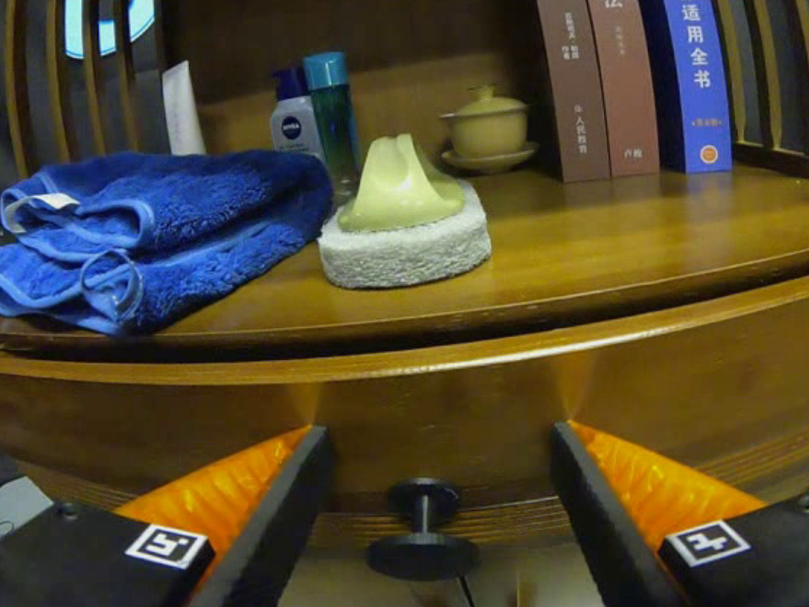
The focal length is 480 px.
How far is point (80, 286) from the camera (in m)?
0.151
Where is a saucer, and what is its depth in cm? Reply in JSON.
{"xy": [501, 161], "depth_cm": 38.9}
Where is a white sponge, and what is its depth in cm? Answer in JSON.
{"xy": [405, 256], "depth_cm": 17.5}
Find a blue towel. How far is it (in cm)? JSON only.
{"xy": [147, 231], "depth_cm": 17.1}
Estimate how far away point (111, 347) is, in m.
0.156
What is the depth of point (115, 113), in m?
0.340
